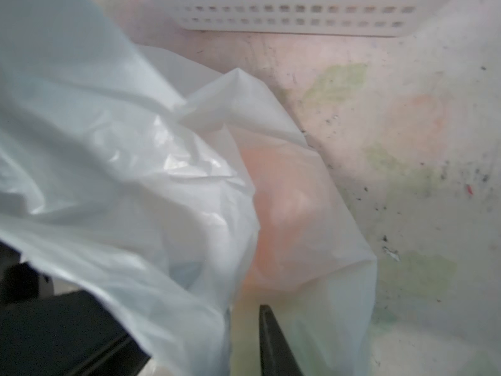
(1) After mirroring the image left-to-right, is the bag @ (96, 142) on the left or right side?
Solution: right
(2) Starting at the middle of the photo, does the path to the bag @ (96, 142) head away from or towards the left border?
Solution: towards
